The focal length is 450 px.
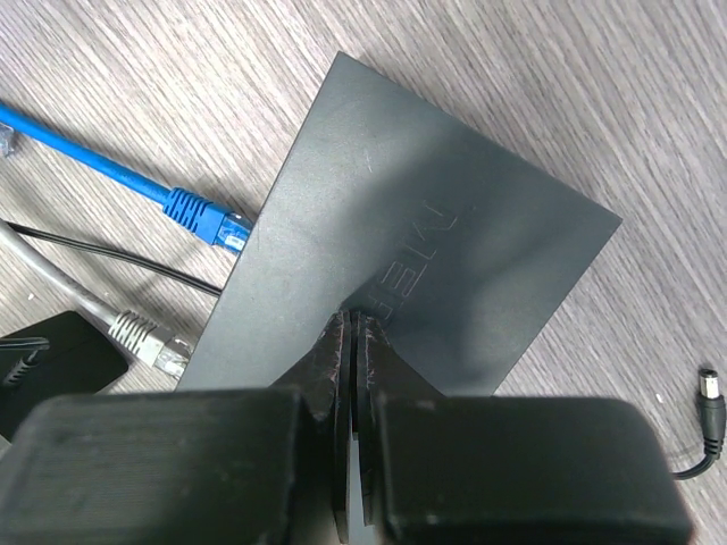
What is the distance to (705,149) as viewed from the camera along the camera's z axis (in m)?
0.148

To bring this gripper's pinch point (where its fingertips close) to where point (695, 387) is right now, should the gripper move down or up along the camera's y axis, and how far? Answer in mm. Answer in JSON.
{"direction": "down", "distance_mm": 27}

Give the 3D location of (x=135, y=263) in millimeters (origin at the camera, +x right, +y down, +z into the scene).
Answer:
(-94, -3, 181)

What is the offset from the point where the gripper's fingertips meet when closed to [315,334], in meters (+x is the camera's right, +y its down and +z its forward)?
(-0.014, 0.003, 0.003)

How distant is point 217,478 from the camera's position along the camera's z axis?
0.031 m

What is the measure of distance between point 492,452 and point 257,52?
6.25 inches

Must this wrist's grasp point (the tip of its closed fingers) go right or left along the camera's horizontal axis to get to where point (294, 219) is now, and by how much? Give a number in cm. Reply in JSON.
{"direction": "left", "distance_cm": 2.0}

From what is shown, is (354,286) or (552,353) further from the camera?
(552,353)

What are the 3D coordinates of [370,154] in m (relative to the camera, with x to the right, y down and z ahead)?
(0.002, -0.035, 0.134)

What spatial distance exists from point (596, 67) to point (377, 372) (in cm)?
12.6

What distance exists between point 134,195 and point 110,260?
0.101ft

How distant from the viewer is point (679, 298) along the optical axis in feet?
0.534

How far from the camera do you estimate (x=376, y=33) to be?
14.8 cm

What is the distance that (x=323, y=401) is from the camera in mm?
76

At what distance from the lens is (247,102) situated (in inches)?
6.28

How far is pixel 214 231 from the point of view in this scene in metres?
0.155

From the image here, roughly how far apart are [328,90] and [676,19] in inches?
4.39

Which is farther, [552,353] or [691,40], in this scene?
[552,353]

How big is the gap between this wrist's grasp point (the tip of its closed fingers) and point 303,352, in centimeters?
2.2

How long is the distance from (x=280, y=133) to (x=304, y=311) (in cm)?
6.6

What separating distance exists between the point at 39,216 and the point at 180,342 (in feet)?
0.260

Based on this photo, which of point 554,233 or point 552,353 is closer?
point 554,233

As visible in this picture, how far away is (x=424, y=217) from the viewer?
138 millimetres

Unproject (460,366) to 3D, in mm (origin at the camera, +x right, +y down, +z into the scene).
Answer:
(33, 32, 152)

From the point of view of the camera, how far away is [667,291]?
0.533 ft
